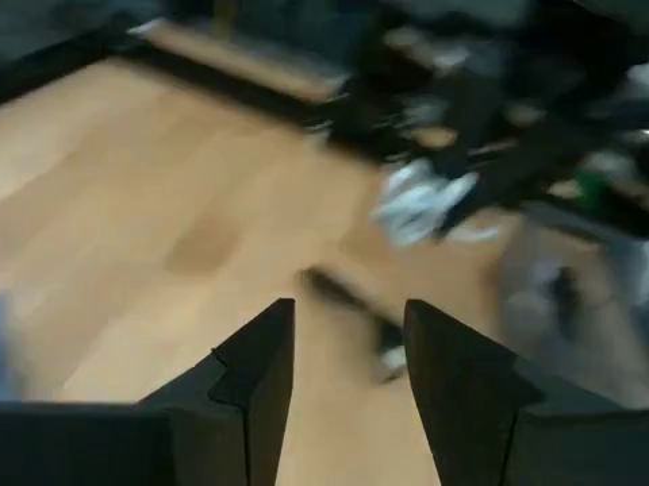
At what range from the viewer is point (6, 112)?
438 millimetres

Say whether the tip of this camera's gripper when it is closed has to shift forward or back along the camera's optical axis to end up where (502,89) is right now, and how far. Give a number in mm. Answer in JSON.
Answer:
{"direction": "forward", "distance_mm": 115}

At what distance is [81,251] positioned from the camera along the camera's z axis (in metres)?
0.339

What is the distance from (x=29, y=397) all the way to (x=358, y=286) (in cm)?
26.3

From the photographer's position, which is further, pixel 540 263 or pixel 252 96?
pixel 252 96

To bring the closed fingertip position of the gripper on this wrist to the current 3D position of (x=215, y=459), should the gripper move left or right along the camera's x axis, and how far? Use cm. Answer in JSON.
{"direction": "left", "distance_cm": 1.8}

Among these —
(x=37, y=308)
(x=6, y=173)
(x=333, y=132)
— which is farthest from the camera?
(x=333, y=132)

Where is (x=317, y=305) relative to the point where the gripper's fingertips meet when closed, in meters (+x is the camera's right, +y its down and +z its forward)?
(-0.012, 0.033, 0.261)

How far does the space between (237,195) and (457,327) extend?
38.6cm

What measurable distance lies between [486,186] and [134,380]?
0.242m

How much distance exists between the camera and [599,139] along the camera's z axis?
216 mm

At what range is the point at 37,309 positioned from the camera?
29.1 cm

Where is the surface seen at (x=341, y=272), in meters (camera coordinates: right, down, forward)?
(0.015, 0.027, 0.411)

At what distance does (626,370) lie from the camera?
426 mm

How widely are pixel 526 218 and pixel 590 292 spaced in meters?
0.107

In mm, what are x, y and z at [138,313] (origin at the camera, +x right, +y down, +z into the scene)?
(-136, 52, 313)

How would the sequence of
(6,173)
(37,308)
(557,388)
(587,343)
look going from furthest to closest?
1. (587,343)
2. (6,173)
3. (37,308)
4. (557,388)

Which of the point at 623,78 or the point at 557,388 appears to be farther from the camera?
the point at 623,78

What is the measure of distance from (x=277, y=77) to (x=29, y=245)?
470 millimetres

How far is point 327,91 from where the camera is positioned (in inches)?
27.24

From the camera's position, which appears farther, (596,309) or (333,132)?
(333,132)

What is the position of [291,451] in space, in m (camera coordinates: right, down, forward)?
(-0.021, 0.132, 0.274)

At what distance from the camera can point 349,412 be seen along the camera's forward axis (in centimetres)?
30.7

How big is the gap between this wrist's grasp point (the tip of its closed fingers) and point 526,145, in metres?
0.162

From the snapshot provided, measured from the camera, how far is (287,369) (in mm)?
97

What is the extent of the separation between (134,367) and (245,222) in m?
0.182

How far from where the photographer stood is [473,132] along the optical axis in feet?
0.744
